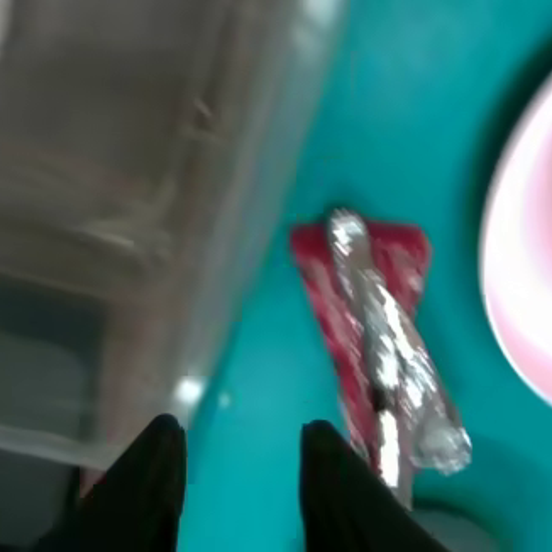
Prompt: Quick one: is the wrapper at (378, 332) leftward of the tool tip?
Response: no

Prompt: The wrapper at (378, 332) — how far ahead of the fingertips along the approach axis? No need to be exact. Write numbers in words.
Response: ninety-seven millimetres

